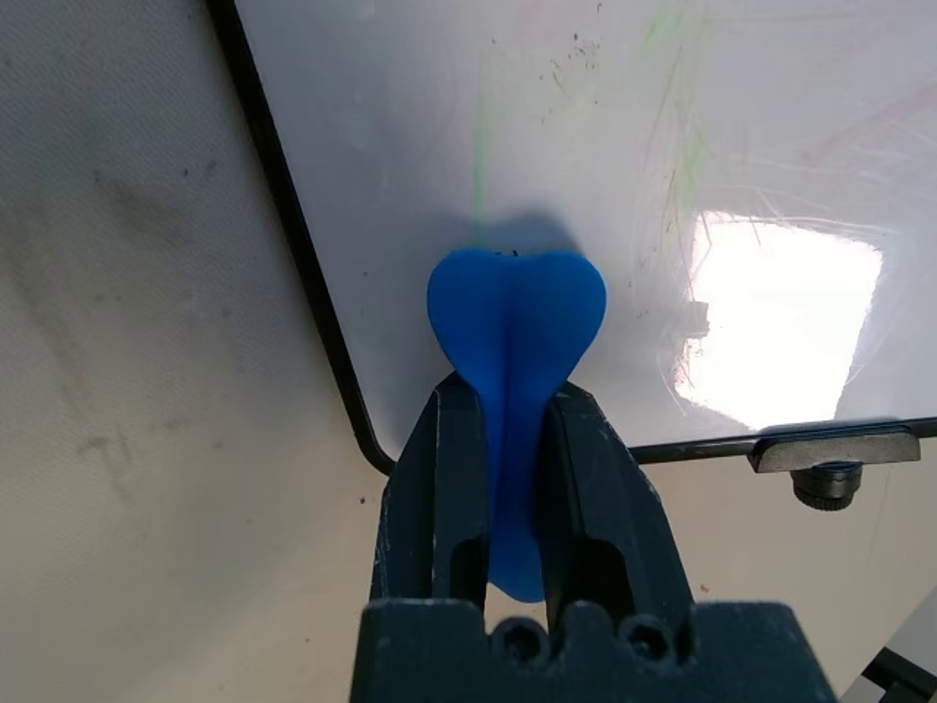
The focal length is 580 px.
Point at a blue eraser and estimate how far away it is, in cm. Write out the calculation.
Location: (513, 330)
Edge pixels: (512, 595), (518, 255)
Span in pixels = √((518 − 512)² + (595 − 255)²) = 340 px
Actual span ≈ 6.6 cm
Depth = focal length × actual span ÷ span in pixels = 580 × 6.6 ÷ 340 = 11.3 cm
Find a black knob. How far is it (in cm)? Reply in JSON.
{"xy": [827, 476], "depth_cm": 12.6}
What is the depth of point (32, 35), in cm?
8.9
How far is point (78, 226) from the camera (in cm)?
9.8
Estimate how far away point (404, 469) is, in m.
0.090
